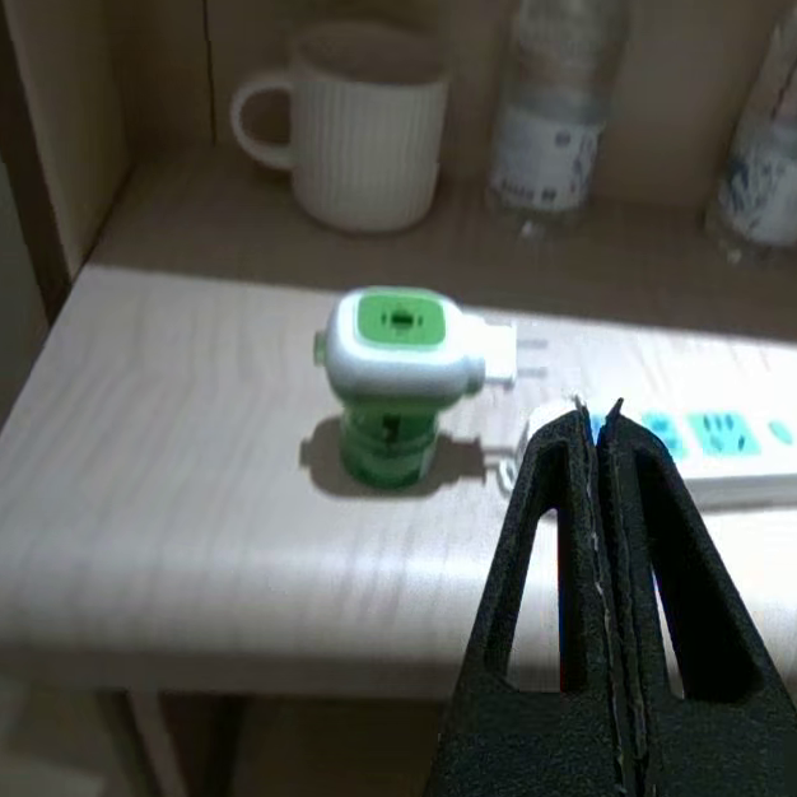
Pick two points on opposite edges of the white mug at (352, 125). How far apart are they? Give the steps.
True size: about 12.4 cm
Edges: (230, 110), (441, 137)
Size in the image = sqrt((441 - 230)^2 + (137 - 110)^2) = 213 px
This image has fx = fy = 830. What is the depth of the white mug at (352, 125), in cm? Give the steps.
Depth = focal length * true size / size in the image = 830 * 12.4 / 213 = 48.3 cm
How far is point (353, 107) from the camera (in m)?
0.457
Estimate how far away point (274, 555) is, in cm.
34.5
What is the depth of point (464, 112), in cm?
53.8
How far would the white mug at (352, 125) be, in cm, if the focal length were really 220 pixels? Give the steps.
Depth = focal length * true size / size in the image = 220 * 12.4 / 213 = 12.8 cm
